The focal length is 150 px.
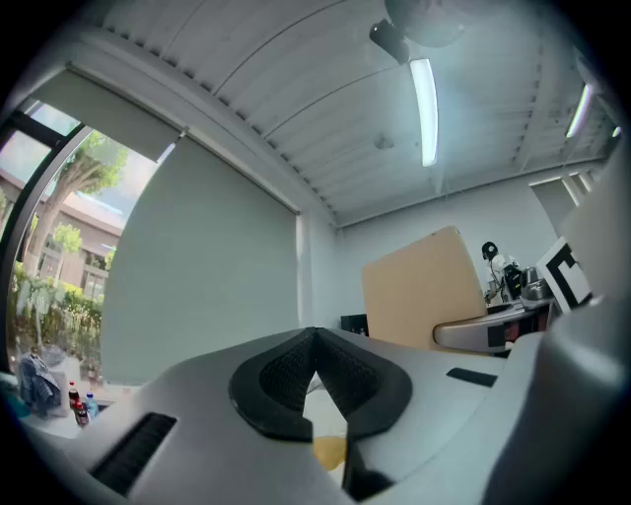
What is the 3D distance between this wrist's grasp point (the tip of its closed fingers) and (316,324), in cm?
173.1

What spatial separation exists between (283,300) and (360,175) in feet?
6.695

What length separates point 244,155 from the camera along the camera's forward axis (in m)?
1.314

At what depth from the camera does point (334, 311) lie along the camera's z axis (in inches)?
84.92

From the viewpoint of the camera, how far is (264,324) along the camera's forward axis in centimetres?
132.5

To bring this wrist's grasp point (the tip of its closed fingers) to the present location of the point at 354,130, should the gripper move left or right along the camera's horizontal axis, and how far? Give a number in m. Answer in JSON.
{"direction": "right", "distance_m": 0.422}

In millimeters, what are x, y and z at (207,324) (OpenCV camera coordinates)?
(-790, 510, 872)

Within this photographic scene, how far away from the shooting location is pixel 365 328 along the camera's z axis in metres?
1.883

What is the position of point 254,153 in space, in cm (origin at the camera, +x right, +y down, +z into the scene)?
(-68.6, -110.7, 139.0)

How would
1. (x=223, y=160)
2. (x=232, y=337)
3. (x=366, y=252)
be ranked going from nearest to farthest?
(x=232, y=337) → (x=223, y=160) → (x=366, y=252)

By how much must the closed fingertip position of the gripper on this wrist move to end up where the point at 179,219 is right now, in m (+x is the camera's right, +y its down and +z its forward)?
(-1.007, -0.302, 0.734)

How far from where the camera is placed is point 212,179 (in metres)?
1.130

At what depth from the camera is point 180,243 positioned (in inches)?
32.84

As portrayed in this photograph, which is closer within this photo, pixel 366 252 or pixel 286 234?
pixel 286 234

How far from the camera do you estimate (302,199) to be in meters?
2.125

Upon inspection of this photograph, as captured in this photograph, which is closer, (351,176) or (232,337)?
(232,337)

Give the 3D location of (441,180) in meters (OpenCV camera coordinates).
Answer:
(1.974, -1.156, 1.821)

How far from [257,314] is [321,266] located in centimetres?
111.8

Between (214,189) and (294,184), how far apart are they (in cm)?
102.7

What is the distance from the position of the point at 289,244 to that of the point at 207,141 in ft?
4.904

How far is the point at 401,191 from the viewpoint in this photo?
92.56 inches

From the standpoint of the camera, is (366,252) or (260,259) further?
(366,252)

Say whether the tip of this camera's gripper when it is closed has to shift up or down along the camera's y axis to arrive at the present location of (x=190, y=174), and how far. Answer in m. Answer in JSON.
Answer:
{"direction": "up", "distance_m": 0.721}

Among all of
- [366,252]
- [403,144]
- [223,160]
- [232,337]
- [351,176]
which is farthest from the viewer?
[366,252]

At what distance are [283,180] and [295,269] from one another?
119.0 cm

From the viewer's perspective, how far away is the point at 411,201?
7.692ft

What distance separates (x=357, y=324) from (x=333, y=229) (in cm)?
185.9
